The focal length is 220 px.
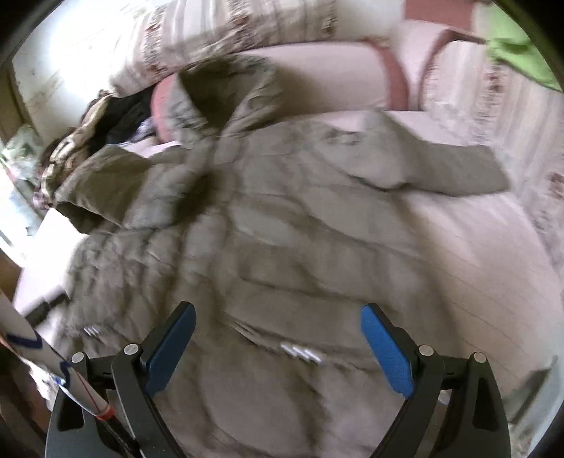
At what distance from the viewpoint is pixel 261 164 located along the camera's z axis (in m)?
0.333

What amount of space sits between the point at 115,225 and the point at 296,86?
0.561m

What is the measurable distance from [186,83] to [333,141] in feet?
1.239

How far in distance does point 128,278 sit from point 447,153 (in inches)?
22.57

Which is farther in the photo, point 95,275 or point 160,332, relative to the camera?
point 95,275

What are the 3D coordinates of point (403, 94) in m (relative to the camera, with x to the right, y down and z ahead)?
(0.399, -0.473, 0.494)

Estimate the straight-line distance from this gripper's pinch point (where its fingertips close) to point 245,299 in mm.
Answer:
73

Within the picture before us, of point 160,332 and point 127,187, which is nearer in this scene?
point 160,332

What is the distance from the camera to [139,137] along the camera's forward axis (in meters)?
0.567

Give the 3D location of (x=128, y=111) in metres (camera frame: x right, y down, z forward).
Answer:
(-0.559, -0.482, 0.549)

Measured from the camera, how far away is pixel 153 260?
0.768 ft

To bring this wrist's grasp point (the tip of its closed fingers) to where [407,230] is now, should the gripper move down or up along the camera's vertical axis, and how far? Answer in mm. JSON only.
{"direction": "up", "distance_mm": 48}

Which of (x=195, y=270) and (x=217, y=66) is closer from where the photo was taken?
(x=195, y=270)

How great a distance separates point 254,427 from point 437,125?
762 mm

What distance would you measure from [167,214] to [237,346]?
194 mm

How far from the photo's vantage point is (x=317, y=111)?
551 mm

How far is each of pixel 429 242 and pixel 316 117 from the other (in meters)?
0.433

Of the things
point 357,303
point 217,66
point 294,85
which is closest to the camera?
point 357,303

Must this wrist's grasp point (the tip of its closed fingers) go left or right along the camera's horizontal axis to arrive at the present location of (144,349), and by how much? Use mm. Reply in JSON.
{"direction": "left", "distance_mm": 54}

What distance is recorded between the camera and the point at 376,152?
26.5cm

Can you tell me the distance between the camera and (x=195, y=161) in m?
0.366

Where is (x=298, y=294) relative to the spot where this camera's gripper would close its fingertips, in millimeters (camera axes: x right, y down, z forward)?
(15, 11, 63)

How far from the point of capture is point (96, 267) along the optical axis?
9.29 inches

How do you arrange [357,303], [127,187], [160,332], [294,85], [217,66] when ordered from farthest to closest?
1. [294,85]
2. [217,66]
3. [127,187]
4. [357,303]
5. [160,332]

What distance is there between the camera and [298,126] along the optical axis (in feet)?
1.306

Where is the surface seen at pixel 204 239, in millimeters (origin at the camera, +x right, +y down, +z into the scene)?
(-89, -3, 247)

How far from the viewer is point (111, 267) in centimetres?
23.2
